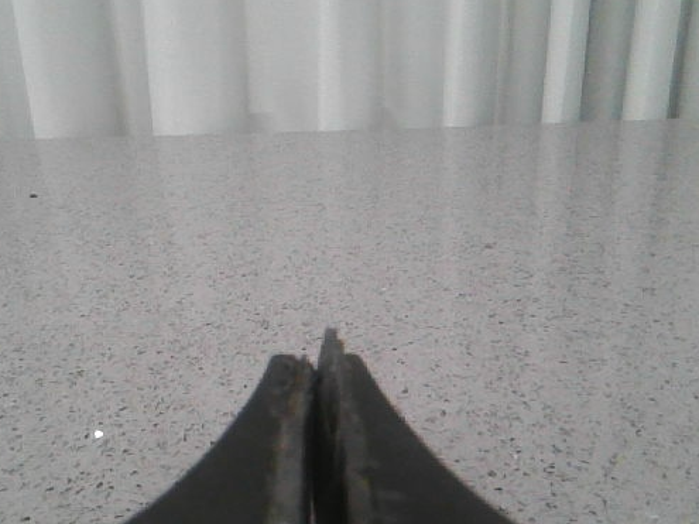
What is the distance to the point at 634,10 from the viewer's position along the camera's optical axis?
27.87 inches

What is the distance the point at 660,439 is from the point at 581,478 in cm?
3.9

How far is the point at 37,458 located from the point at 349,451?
20.3 centimetres

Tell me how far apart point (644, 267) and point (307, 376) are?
32.7 centimetres

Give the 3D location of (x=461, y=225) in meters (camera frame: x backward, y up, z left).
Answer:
(-0.458, 0.024, -0.073)

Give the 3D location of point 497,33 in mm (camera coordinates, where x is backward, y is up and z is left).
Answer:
(-709, 232, -150)

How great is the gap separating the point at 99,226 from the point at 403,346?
260 millimetres

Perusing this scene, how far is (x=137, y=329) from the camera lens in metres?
0.33

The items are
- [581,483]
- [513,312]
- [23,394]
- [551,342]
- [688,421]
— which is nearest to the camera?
[581,483]

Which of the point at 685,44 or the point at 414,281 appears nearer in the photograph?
the point at 414,281

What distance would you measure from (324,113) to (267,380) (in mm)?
632

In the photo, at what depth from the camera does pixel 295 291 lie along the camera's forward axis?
371 mm

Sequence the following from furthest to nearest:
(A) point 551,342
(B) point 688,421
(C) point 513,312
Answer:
(C) point 513,312, (A) point 551,342, (B) point 688,421

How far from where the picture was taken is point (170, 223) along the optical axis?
47.4 cm

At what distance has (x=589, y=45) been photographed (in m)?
0.72

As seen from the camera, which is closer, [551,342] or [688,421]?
[688,421]

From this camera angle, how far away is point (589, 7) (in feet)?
2.29

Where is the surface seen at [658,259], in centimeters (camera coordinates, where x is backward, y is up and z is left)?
(-39.9, 0.2, -17.3)

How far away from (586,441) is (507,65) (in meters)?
0.55

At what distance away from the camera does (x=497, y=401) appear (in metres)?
0.28

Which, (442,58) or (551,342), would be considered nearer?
(551,342)

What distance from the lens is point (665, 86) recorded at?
0.73 m

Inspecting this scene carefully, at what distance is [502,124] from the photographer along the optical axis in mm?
742
